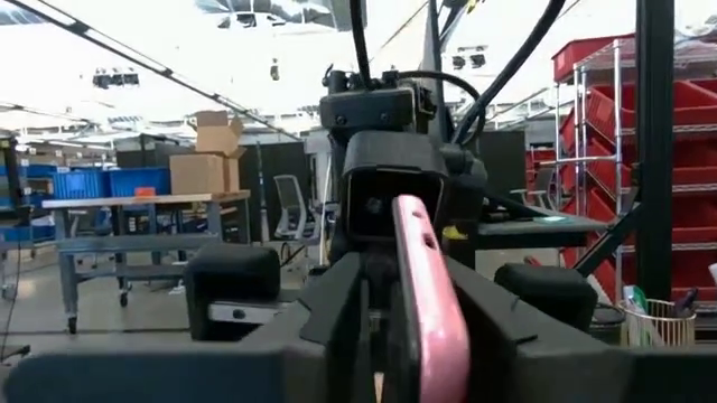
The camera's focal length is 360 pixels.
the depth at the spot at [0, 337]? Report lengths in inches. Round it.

The estimated depth of the spot at [0, 337] from the camera is 113in.

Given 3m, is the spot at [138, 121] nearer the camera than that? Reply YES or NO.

NO

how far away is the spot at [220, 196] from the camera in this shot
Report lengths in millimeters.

From the lens, the spot at [220, 196] is about 3060mm away.

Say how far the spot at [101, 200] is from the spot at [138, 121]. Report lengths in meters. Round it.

Measured in 3D, the distance from the spot at [101, 200] to the spot at [138, 121] is 2.69m.

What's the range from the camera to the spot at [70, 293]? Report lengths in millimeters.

The camera sees the spot at [70, 293] at a depth of 3139mm.

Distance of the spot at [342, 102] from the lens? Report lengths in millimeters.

The camera sees the spot at [342, 102] at a depth of 250mm.

